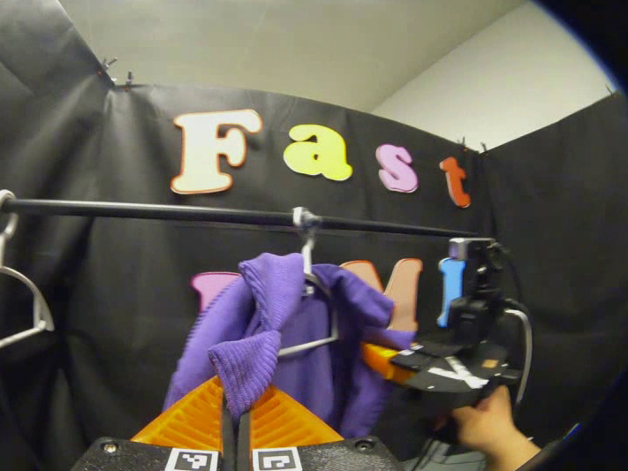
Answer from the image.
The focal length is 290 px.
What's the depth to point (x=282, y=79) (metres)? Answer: Roughly 1.805 metres.
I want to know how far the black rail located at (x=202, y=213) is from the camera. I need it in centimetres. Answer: Roughly 27.5 centimetres.
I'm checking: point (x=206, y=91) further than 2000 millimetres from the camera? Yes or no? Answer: No.
